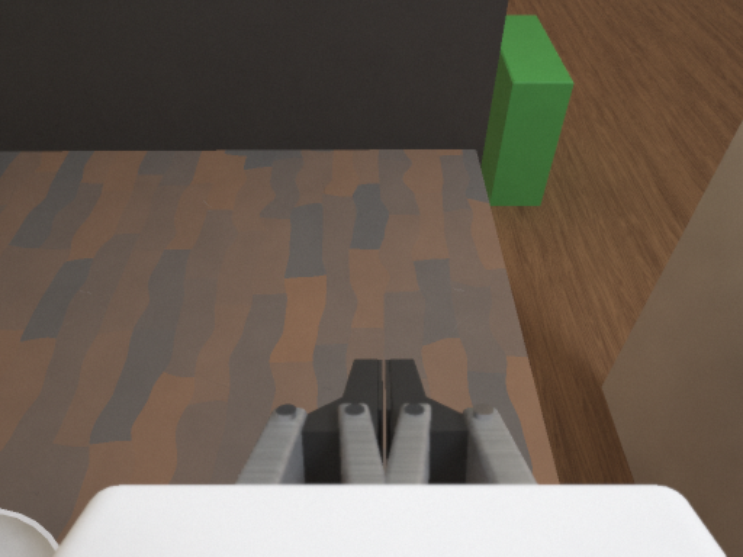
Where does the surface at 514,372 sit, left or right, with respect to the gripper?
a. right b. left
Answer: a.
which direction should the robot hand go, and how much, to face the surface at 100,390 straight on
a. 0.245 m to the left; 0.181 m down b. 0.245 m to the right; 0.181 m up c. 0.245 m to the right; 0.181 m down d. 0.245 m to the left; 0.181 m up
Answer: a.
Quick one: fingertip distance to the surface at 475,274?
a. 0.448 m b. 0.285 m
Answer: a.
How much farther forward along the tool axis is the surface at 100,390 than the fingertips?
a. 0.129 m b. 0.086 m c. 0.286 m d. 0.192 m
Answer: c.
What is the remaining forward travel for the fingers to reach the surface at 514,372?
a. 0.662 m b. 0.310 m
Answer: b.
